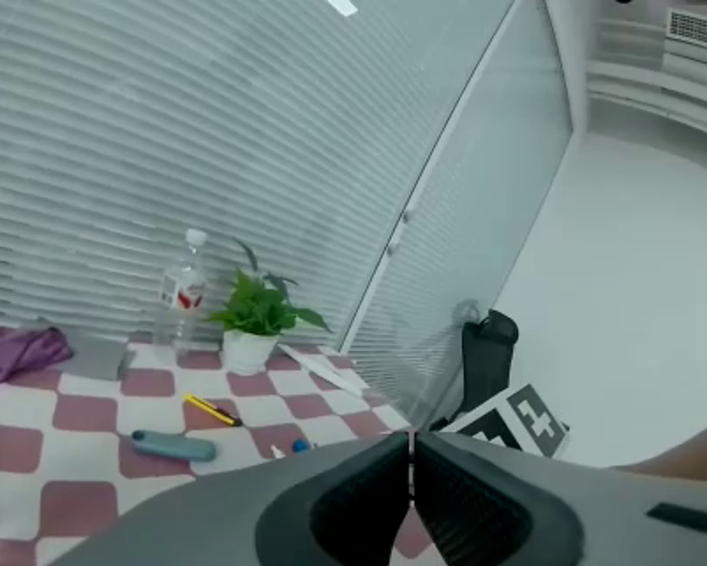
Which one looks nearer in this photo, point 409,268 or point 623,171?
point 409,268

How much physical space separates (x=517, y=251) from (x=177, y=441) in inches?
68.85

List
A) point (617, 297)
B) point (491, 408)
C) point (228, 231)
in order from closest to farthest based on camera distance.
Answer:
1. point (491, 408)
2. point (228, 231)
3. point (617, 297)

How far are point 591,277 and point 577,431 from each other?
3.161ft

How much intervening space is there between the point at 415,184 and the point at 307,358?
56.5 cm

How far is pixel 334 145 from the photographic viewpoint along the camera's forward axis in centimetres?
56.7

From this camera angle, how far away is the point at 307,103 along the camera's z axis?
495mm

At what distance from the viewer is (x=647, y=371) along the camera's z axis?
2.977ft

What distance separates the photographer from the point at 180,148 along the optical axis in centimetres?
41.1

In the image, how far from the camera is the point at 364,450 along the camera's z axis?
0.08 m

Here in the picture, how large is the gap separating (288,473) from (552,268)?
179.9 cm

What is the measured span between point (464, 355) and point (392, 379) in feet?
1.40

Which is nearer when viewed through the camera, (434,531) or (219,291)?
(434,531)

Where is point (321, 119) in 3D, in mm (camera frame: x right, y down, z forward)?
(-77, -345, 527)

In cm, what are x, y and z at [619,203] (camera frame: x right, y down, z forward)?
(164.9, -55.4, 114.7)

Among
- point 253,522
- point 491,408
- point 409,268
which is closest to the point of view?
point 253,522

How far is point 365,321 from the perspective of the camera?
86.3cm

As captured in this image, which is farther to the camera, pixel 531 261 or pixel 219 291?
pixel 531 261

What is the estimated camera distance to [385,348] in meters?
1.00

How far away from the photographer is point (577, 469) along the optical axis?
46 mm

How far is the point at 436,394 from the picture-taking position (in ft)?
5.19

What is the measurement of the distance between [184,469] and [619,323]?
192.4 cm

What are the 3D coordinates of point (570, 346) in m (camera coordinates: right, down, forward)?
(1.276, 0.372, 1.225)
